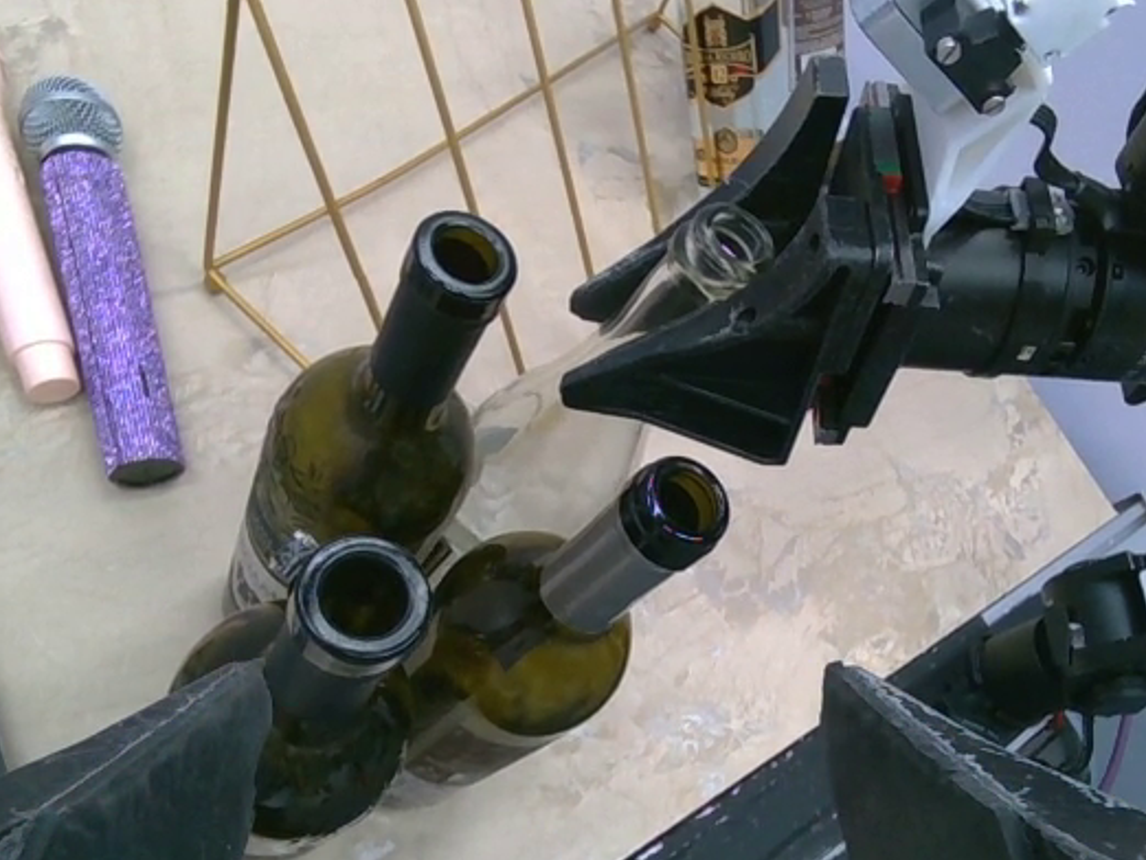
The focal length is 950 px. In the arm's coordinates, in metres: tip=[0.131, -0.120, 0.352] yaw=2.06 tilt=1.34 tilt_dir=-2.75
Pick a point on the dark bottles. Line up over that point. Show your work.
Dark bottles: at (330, 711)
Spot straight below the gripper: (344, 830)
Error right in the picture ≈ -0.017 m
Error up in the picture ≈ 0.018 m
Picture right, in the arm's axes = (cos(yaw), sin(yaw)) = (cos(2.06), sin(2.06)) = (-0.470, 0.883)
Picture up, in the arm's axes = (-sin(yaw), cos(yaw)) = (-0.883, -0.470)
Move = error right × picture right + error up × picture up = -0.017 × (-0.470, 0.883) + 0.018 × (-0.883, -0.470) = (-0.008, -0.023) m
Target = tip + move = (0.131, -0.120) + (-0.008, -0.023) = (0.123, -0.143) m
Distance to move = √((-0.008)² + (-0.023)²) = 0.024 m
Lined up before moving (within 0.02 m)? 0.024 ≥ 0.02, so no
